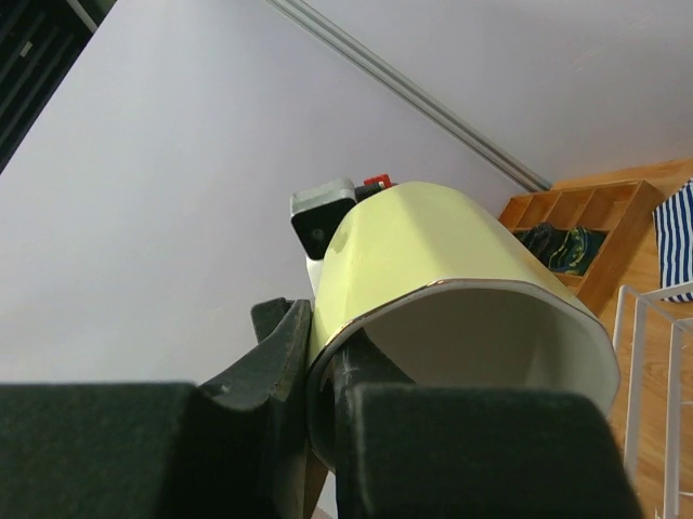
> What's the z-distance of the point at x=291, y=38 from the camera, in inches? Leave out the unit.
33.4
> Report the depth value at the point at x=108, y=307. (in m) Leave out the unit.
0.810
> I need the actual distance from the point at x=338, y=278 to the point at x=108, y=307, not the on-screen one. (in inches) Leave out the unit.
32.5
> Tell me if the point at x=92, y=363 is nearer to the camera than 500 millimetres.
No
